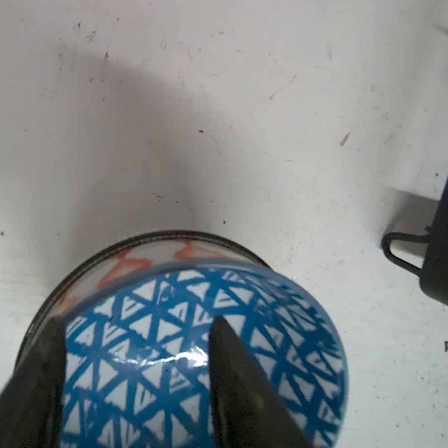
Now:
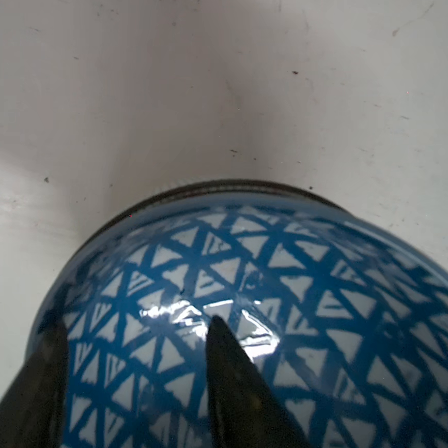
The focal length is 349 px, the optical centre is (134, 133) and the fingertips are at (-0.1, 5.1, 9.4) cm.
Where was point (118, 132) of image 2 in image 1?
[62, 188]
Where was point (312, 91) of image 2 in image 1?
[216, 145]
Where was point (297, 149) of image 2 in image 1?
[210, 191]
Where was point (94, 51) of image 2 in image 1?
[40, 124]
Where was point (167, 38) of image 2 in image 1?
[98, 111]
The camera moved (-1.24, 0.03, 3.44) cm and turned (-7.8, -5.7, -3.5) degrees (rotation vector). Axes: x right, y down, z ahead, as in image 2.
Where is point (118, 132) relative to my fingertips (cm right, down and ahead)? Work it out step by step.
Same point in image 1: (62, 188)
Lens distortion: small
With the camera's turn undone = (62, 188) rotated by (7.8, 5.7, 3.5) degrees = (97, 136)
Parallax in x = 97 − 118 = -21 px
Pixels from centre = 97 − 134 = -37 px
Depth = (focal length × move right − pixels from centre × move ahead) / parallax = (349 × (-1.24) − (-37) × 3.44) / (-21) = (-432.76 − (-127.28)) / (-21) = -305.48 / (-21) = 14.5 cm
Right of the camera = (x − centre x) × depth / focal length = (118 − 134) × 14.5 / 349 = -0.7 cm
Down from the camera = (y − centre y) × depth / focal length = (132 − 133) × 14.5 / 349 = 0.0 cm
From the fingertips = (right, down, depth) − fingertips = (-0.7, 0.0, 14.5) − (-0.1, 5.1, 9.4) = (-0.6, -5.1, 5.1) cm
Between the fingers? no
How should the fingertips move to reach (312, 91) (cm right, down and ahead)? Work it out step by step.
Same point in image 1: (216, 145)
Lens distortion: small
With the camera's turn undone = (216, 145) rotated by (7.8, 5.7, 3.5) degrees = (255, 103)
Parallax in x = 255 − 312 = -57 px
Pixels from centre = 255 − 134 = 121 px
Depth = (focal length × move right − pixels from centre × move ahead) / parallax = (349 × (-1.24) − 121 × 3.44) / (-57) = (-432.76 − 416.24) / (-57) = -849 / (-57) = 14.9 cm
Right of the camera = (x − centre x) × depth / focal length = (312 − 134) × 14.9 / 349 = 7.6 cm
Down from the camera = (y − centre y) × depth / focal length = (91 − 133) × 14.9 / 349 = -1.8 cm
From the fingertips = (right, down, depth) − fingertips = (7.6, -1.8, 14.9) − (-0.1, 5.1, 9.4) = (7.7, -6.9, 5.5) cm
Between the fingers? no
